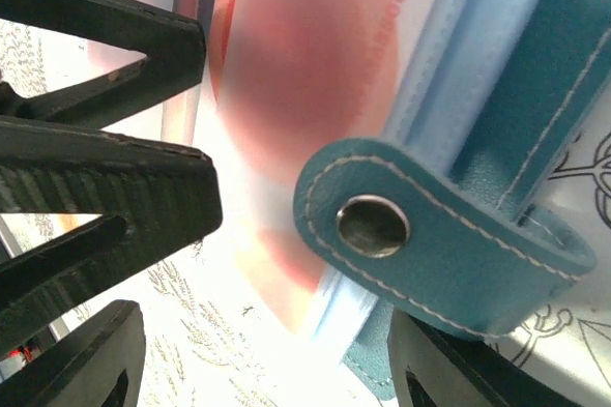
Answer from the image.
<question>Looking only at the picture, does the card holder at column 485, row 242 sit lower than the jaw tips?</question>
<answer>No.</answer>
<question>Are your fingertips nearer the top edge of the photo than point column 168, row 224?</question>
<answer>No.</answer>
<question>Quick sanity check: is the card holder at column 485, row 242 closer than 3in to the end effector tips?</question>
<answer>Yes.</answer>
